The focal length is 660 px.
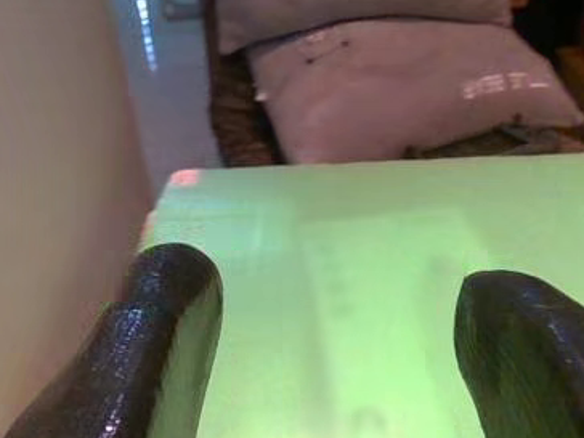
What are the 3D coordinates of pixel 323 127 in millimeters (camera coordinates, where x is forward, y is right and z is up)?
(824, 38, 115)

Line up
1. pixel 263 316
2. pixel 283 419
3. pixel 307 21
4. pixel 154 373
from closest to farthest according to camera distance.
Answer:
1. pixel 154 373
2. pixel 283 419
3. pixel 263 316
4. pixel 307 21

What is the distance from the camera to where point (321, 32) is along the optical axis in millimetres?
856

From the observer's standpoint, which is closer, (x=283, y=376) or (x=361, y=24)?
(x=283, y=376)

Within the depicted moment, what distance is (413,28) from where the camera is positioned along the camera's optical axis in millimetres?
870

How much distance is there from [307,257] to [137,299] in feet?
1.295

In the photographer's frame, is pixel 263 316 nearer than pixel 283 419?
No

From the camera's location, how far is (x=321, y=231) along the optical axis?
1.644 feet

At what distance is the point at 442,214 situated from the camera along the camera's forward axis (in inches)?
20.07

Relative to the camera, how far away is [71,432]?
0.061 m

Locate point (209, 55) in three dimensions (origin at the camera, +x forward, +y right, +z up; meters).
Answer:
(0.888, -0.113, 0.222)

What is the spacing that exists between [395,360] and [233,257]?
150 mm

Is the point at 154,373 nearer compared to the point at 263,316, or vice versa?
the point at 154,373

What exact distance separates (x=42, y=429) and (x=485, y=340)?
0.061 m

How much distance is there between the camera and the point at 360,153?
0.819m

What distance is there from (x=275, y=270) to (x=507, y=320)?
0.380 m

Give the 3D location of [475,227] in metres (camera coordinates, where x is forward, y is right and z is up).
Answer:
(0.492, 0.137, -0.006)

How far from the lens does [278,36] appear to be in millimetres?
857

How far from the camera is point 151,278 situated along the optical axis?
3.46 inches

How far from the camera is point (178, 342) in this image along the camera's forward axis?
7.6 centimetres

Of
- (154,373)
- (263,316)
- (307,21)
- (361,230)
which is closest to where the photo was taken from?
(154,373)

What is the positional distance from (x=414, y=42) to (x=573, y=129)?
0.242m

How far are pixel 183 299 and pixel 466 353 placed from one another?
0.154 ft
